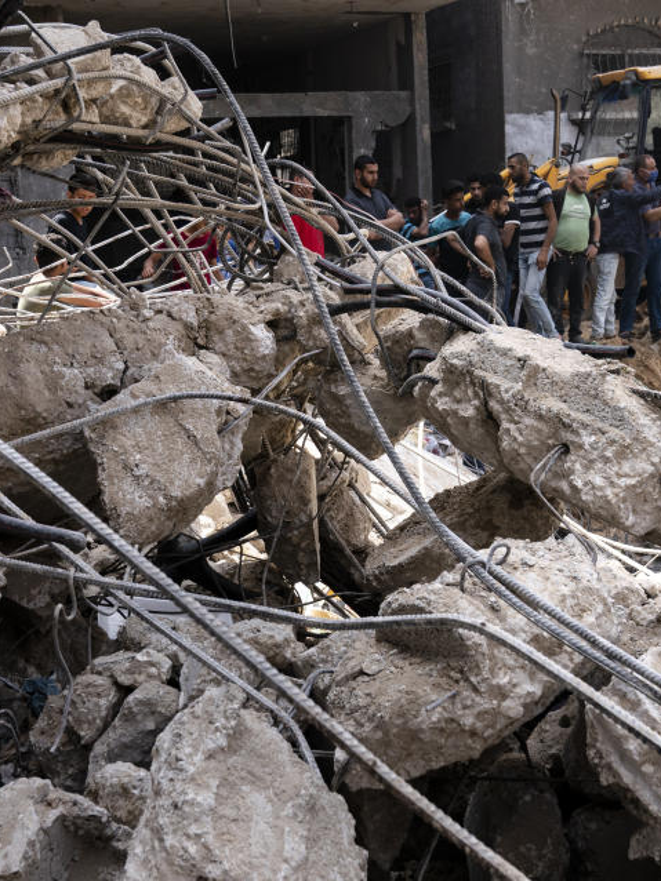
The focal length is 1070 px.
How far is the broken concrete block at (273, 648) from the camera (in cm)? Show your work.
Edge pixels: (236, 621), (292, 668)
Actual size ≈ 19.3 cm
Size in the image = √((292 - 236)² + (668 - 621)²) = 73 px
Distance = focal length · actual size / size in the image = 1070 · 19.3 / 73 = 282.9 cm
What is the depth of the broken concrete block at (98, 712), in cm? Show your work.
Edge pixels: (90, 673), (90, 744)
Actual size ≈ 17.6 cm
Size in the image = 744 - 673 = 71 px
Distance = focal length · actual size / size in the image = 1070 · 17.6 / 71 = 265.2 cm
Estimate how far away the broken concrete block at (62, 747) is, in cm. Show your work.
Edge pixels: (60, 691), (77, 791)
Actual size ≈ 25.1 cm
Size in the image = √((77 - 60)² + (791 - 691)²) = 101 px
Distance = focal length · actual size / size in the image = 1070 · 25.1 / 101 = 265.9 cm
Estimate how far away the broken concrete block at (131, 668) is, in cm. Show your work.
Edge pixels: (89, 670), (173, 663)
Actual size ≈ 21.4 cm
Size in the image = √((173 - 89)² + (670 - 663)²) = 84 px
Distance = focal length · actual size / size in the image = 1070 · 21.4 / 84 = 272.6 cm
